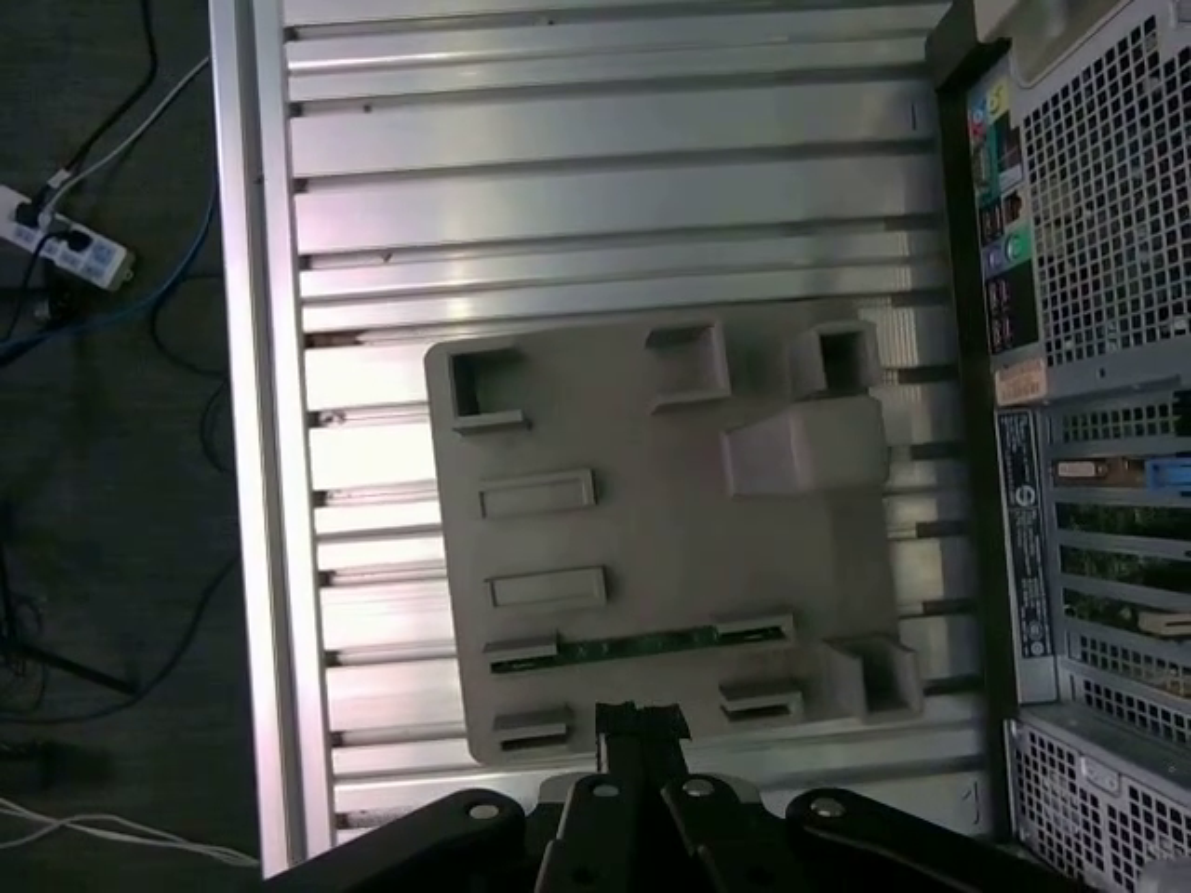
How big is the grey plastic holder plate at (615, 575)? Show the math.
Physical span ~ 21.5 cm
Opposite edges: (448, 552), (880, 504)
Apparent span = sqrt((880 - 448)**2 + (552 - 504)**2) = 435 px
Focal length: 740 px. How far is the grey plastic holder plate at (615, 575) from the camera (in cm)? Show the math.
Distance = focal length * physical span / apparent span = 740 * 21.5 / 435 = 36.6 cm
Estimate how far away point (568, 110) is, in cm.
37.6
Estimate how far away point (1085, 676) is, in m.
0.332
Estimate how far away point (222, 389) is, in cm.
119.1
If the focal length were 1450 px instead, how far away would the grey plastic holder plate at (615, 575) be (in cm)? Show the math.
Distance = focal length * physical span / apparent span = 1450 * 21.5 / 435 = 71.7 cm
